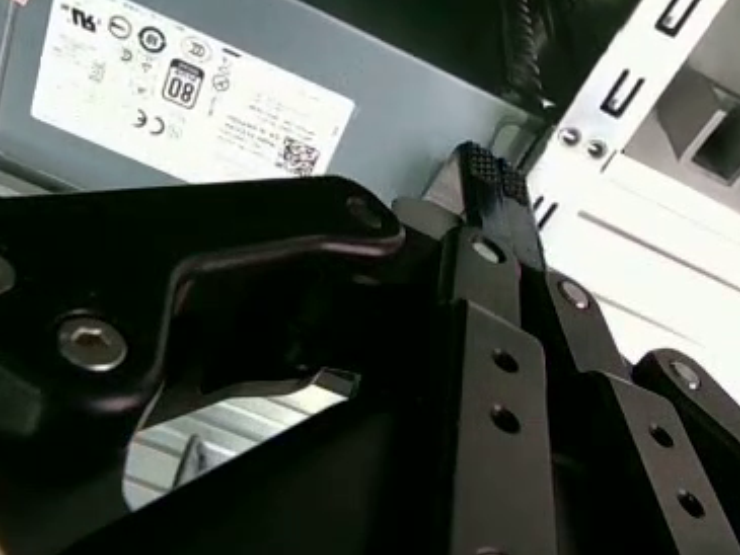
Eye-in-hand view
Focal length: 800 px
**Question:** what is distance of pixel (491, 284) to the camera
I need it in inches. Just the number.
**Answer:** 4.5

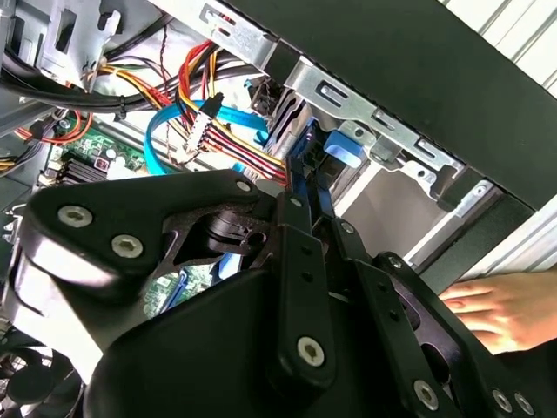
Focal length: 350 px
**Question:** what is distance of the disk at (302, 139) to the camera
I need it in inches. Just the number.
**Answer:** 6.2

